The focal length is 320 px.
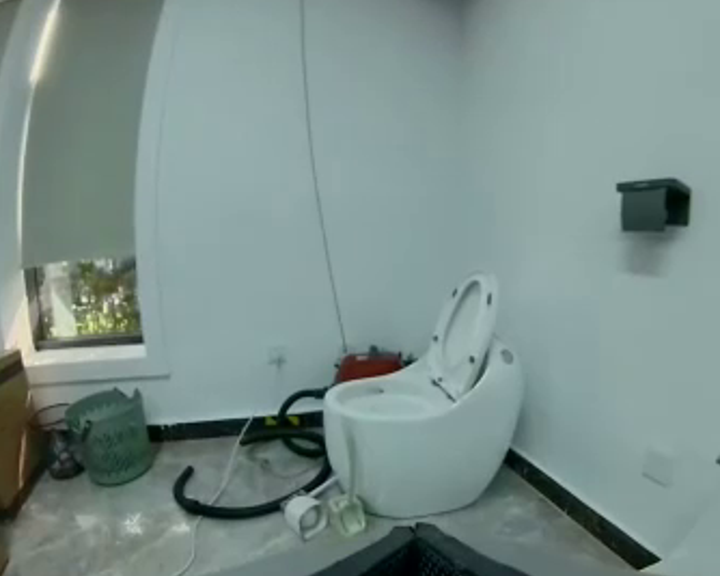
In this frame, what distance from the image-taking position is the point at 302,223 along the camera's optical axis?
1.528 m

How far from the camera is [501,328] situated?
4.312 ft

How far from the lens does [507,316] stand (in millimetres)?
1274

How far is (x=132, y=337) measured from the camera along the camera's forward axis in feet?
5.229

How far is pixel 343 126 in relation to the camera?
1.533m

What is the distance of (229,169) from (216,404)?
3.554 ft

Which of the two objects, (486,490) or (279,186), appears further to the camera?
(279,186)

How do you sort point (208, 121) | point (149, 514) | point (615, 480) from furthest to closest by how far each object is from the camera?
point (208, 121) → point (149, 514) → point (615, 480)

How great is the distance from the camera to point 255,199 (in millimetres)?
1473

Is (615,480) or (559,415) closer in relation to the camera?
(615,480)

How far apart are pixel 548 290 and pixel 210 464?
1533mm

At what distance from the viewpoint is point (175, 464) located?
1.187m

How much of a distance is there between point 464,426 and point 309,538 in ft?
1.973

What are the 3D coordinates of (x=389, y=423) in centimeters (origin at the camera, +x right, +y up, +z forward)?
(7.6, -37.1, 83.3)

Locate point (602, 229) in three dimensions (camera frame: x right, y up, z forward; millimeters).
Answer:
(735, 216, 864)

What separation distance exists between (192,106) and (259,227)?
0.637 m

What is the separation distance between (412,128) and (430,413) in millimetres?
1379

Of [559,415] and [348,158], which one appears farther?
[348,158]

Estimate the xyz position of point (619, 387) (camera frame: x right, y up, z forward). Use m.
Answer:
(0.769, -0.261, 0.752)

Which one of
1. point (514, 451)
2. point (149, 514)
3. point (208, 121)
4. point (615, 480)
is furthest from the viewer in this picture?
point (208, 121)

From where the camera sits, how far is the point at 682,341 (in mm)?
592

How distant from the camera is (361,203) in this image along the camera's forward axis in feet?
5.163

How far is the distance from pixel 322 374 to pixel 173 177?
113.8cm
